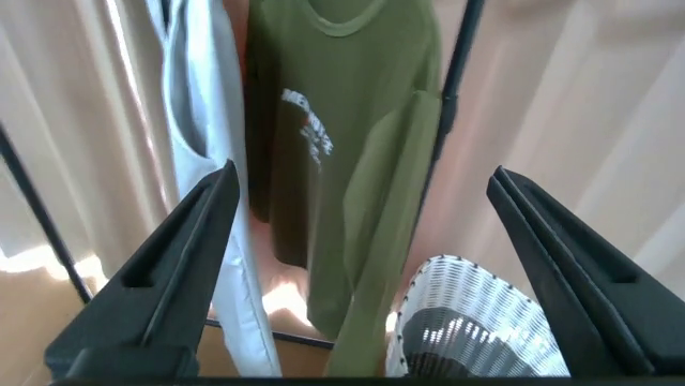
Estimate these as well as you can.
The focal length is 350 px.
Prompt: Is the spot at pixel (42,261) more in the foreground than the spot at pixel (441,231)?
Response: No

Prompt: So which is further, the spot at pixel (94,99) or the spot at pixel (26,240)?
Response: The spot at pixel (26,240)

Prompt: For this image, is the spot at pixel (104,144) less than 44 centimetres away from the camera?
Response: No

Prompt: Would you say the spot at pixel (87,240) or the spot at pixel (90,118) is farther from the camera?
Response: The spot at pixel (87,240)

